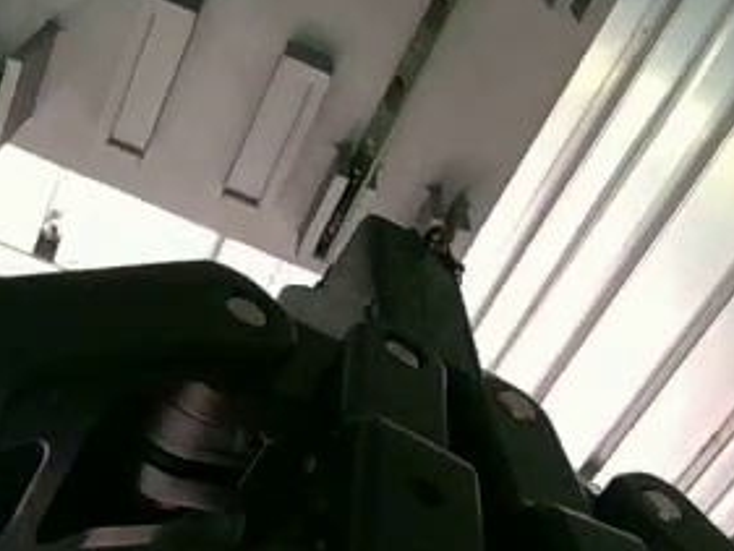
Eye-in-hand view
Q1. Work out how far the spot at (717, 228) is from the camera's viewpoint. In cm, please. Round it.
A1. Approximately 38 cm

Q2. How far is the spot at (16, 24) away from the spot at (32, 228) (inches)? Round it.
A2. Approximately 3 in

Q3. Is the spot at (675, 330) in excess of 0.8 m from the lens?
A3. No

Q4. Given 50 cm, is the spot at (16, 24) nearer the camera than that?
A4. Yes

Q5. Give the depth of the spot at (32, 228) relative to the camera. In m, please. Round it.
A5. Approximately 0.39 m

